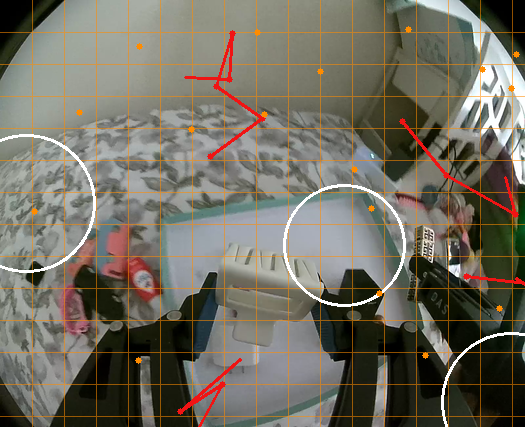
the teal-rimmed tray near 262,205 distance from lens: 9 inches
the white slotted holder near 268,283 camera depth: 3 inches
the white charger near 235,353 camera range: 6 inches
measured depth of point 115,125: 12 inches
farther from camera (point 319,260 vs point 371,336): Point 319,260
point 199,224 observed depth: 9 inches
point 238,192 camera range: 11 inches
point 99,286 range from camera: 6 inches
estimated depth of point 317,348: 7 inches
